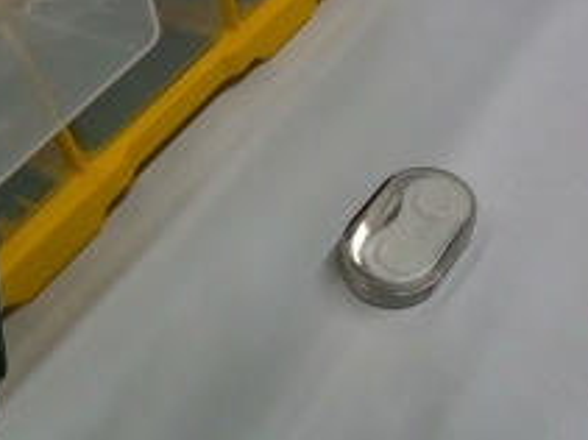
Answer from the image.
| estimated 3D distance, the spot at column 71, row 366 to the spot at column 98, row 132 (cm) | 10.9 |
| estimated depth of the spot at column 143, row 271 (cm) | 26.7 |
| farther object (the spot at column 98, row 132 | the spot at column 274, row 391) | spot at column 98, row 132 |
| Distance (the spot at column 54, row 374, the spot at column 274, row 391) (cm) | 9.1 |
